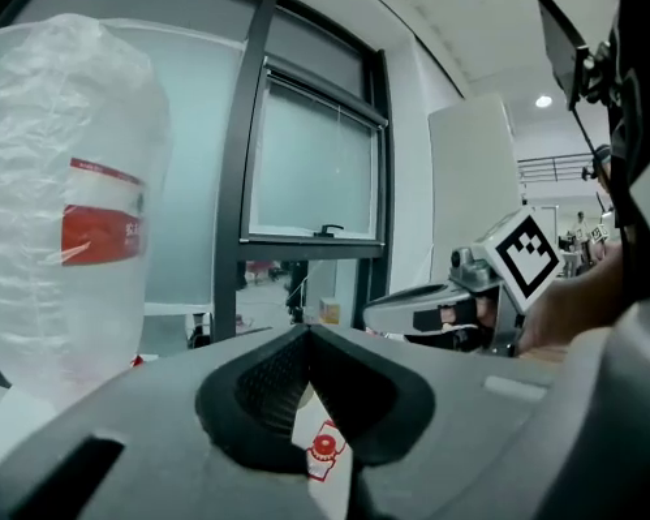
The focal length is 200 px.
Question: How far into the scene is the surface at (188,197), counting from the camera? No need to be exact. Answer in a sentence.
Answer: The camera is separated from the surface at (188,197) by 60 centimetres.

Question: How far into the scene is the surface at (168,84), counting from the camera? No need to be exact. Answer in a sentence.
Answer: The camera is separated from the surface at (168,84) by 44 centimetres.

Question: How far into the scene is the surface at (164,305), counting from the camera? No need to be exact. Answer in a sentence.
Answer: The camera is separated from the surface at (164,305) by 61 centimetres.

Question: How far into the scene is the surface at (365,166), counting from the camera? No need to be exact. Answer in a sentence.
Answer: The camera is separated from the surface at (365,166) by 113 centimetres.

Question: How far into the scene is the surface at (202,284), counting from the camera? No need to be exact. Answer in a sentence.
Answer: The camera is separated from the surface at (202,284) by 69 centimetres.

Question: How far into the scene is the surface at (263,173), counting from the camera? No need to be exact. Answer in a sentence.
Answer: The camera is separated from the surface at (263,173) by 77 centimetres.

